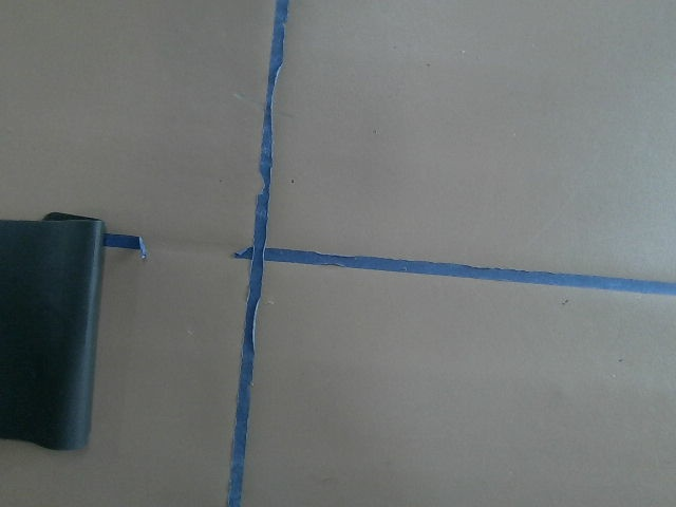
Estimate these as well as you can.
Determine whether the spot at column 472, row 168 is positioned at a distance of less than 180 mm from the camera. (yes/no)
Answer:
No.
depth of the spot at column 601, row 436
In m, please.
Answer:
About 0.389 m.
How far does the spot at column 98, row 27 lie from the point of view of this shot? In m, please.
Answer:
About 0.369 m.
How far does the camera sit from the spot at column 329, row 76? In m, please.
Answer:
About 0.376 m.
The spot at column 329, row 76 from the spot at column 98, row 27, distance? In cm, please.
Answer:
About 17.8 cm.
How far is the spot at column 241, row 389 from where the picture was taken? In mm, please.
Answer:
About 376 mm.
